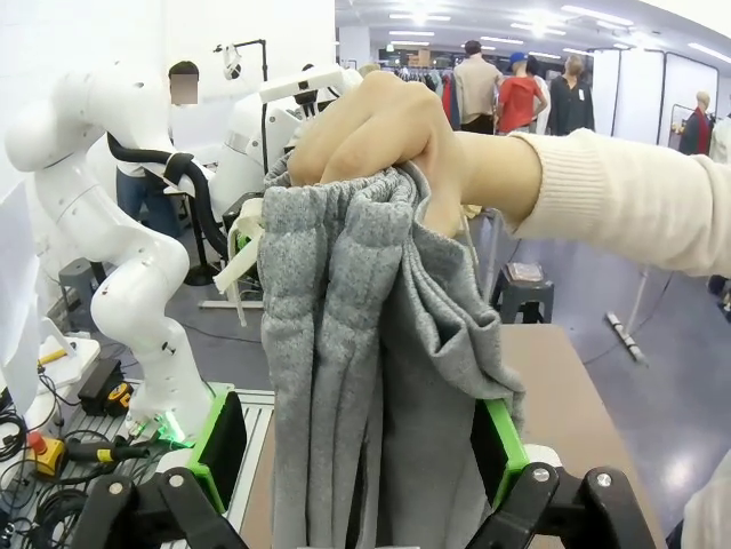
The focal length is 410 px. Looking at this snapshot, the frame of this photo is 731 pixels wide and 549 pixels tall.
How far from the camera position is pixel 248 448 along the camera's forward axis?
766 mm

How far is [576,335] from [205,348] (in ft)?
7.13

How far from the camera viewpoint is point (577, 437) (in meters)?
0.59

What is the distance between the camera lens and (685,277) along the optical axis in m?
2.80

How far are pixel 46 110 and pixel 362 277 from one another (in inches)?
25.47

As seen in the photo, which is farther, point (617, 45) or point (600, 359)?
point (617, 45)

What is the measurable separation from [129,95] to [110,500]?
56.6 cm

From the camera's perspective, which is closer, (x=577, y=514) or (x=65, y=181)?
(x=577, y=514)

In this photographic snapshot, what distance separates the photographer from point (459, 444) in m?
0.15

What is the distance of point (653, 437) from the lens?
4.949 feet

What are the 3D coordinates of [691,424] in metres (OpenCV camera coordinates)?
(1.615, 0.684, 1.518)

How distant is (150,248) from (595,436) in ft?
2.73

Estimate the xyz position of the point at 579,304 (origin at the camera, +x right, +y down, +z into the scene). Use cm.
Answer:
(143.2, 12.2, 252.8)

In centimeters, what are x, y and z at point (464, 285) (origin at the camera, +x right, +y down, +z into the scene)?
(3.2, 0.0, 13.2)

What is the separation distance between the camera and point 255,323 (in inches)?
97.42

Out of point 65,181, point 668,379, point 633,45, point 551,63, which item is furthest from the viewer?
point 551,63

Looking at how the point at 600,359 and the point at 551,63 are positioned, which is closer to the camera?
the point at 600,359

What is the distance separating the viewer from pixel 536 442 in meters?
0.59

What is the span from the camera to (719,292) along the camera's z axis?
8.114ft

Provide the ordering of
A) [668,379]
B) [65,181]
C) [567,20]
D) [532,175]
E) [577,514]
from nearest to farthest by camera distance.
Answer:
[577,514] < [532,175] < [65,181] < [668,379] < [567,20]

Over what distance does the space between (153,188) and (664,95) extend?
5446 mm

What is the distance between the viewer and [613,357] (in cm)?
202.8

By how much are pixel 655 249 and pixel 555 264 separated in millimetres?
3096
